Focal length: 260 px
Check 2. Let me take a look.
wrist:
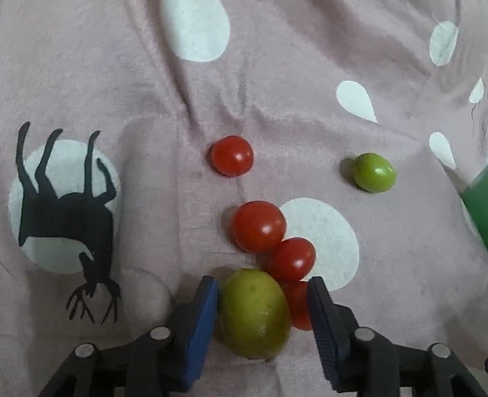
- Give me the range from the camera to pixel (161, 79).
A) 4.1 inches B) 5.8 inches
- B) 5.8 inches
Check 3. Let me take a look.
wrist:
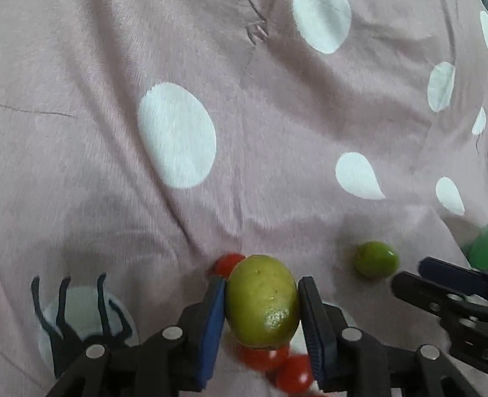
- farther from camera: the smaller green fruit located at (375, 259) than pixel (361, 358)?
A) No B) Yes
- B) Yes
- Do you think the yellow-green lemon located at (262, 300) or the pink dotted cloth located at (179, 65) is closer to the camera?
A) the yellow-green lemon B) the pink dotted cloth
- A) the yellow-green lemon
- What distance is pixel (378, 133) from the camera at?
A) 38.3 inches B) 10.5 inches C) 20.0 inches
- B) 10.5 inches
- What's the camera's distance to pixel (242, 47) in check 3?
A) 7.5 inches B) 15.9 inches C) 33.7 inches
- A) 7.5 inches
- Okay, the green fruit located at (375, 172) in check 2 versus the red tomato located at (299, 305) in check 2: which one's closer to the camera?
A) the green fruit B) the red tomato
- B) the red tomato
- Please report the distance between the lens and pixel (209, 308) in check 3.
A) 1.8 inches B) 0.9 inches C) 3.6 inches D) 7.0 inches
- C) 3.6 inches
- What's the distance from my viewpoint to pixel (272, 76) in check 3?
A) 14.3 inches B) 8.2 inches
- B) 8.2 inches
